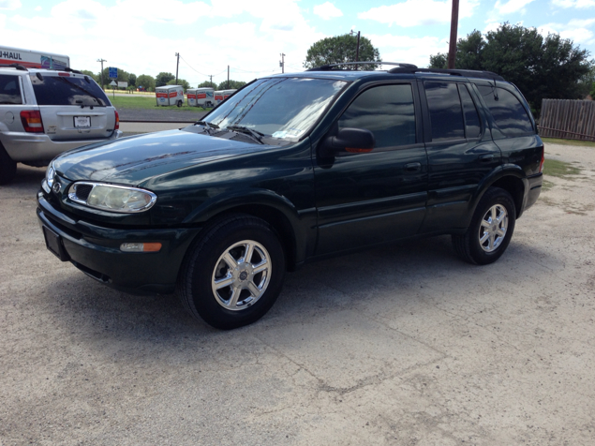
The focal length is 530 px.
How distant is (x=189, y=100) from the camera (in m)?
60.5

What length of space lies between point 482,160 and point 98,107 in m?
5.97

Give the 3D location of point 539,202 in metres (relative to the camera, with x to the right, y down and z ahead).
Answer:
(4.05, -0.34, 8.82)

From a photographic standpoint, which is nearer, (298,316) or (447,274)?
(298,316)

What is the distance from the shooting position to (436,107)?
4708 mm

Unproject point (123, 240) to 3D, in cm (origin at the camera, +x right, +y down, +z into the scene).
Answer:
(-105, 10, 316)

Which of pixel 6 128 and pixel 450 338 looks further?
pixel 6 128

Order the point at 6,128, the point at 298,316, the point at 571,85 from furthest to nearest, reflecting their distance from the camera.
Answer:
the point at 571,85
the point at 6,128
the point at 298,316

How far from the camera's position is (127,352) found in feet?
10.7

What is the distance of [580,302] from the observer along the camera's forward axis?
14.9 feet

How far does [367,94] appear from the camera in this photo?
4.23 meters

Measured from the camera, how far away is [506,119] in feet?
17.7

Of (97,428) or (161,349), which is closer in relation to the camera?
(97,428)

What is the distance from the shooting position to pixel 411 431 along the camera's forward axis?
2.65 metres

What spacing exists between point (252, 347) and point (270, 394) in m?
0.56

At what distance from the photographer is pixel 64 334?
11.3 ft

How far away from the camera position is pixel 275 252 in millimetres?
3715

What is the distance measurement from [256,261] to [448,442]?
172cm

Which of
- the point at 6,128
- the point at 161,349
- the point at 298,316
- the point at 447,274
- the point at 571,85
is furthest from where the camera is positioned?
the point at 571,85

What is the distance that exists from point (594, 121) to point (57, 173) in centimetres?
2577

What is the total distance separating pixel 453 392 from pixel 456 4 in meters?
15.6

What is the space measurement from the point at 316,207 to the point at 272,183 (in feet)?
1.41

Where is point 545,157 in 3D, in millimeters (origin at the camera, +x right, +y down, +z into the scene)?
(7449, -1954, 15796)
